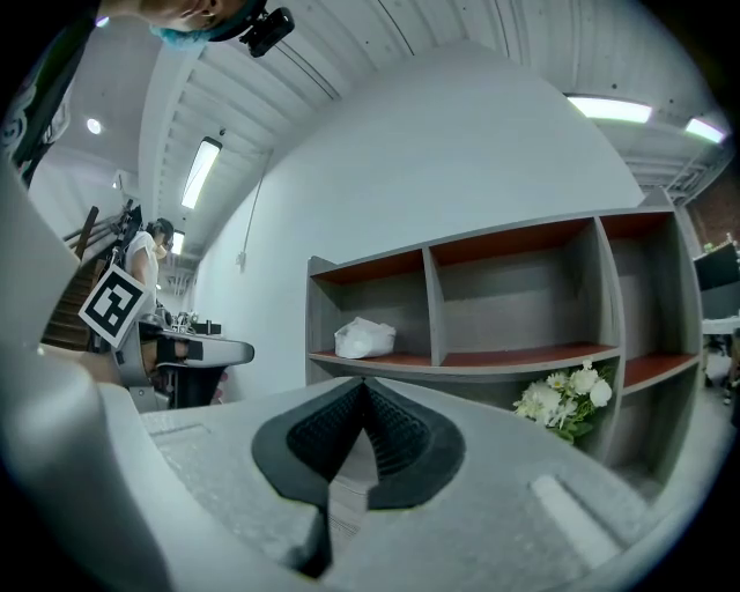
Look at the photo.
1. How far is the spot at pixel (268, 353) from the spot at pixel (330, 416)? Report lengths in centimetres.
85.1
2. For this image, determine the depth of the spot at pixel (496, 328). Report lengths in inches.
12.6
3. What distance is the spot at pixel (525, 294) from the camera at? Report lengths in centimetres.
29.5
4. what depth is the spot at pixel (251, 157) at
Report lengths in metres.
1.381
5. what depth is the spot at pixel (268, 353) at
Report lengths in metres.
0.750
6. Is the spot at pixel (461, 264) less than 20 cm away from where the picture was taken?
no
